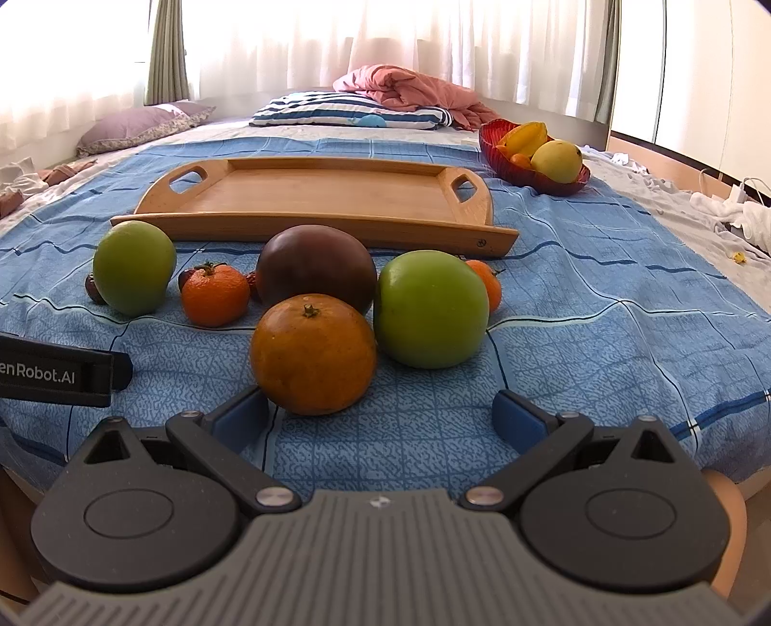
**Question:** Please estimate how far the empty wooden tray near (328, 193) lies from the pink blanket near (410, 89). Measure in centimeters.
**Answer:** Close to 94.3 centimeters.

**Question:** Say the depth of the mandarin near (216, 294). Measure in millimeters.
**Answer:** The mandarin near (216, 294) sits about 181 millimeters away.

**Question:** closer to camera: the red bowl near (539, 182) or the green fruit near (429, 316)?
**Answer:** It looks like the green fruit is nearer.

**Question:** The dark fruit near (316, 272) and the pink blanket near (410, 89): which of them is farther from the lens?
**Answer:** The pink blanket sits farther back.

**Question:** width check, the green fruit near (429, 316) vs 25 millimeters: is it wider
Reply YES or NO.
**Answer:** YES

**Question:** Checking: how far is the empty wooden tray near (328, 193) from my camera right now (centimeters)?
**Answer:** About 39.0 centimeters from the camera.

